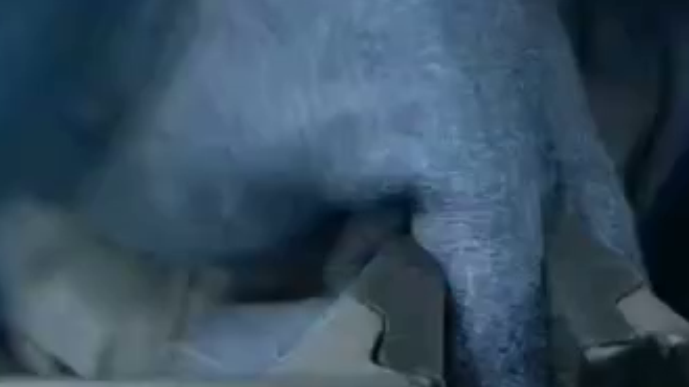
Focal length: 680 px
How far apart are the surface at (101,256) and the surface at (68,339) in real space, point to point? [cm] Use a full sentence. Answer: The distance separating the surface at (101,256) and the surface at (68,339) is roughly 2.4 centimetres.
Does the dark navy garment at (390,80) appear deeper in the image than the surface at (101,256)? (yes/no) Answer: no
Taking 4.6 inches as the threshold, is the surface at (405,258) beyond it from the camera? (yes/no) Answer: no
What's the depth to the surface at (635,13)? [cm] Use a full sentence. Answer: The distance between the lens and the surface at (635,13) is 25.4 centimetres.
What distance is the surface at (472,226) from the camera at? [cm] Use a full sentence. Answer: The depth of the surface at (472,226) is 8.7 centimetres.
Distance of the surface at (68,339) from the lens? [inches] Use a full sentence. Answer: Seen from the camera, the surface at (68,339) lies at a depth of 7.7 inches.
